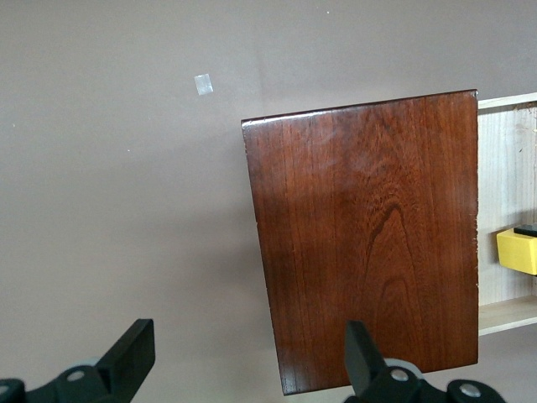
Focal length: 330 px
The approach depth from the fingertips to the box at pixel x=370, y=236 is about 209 mm.
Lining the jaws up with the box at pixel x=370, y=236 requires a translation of 124 mm right and 8 mm up.
